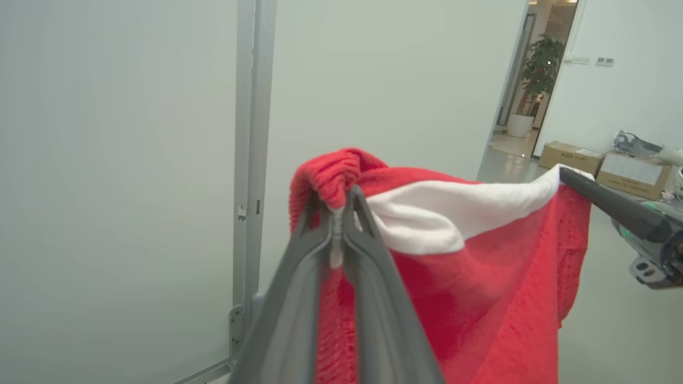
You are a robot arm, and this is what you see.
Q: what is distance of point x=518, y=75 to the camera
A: approximately 4.25 meters
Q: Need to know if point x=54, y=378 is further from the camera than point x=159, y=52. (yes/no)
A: yes
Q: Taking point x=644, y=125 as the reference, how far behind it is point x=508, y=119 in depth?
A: approximately 1.46 meters
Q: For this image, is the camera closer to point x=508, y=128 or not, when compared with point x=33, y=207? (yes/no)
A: no
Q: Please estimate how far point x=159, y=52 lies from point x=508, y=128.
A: approximately 4.91 meters
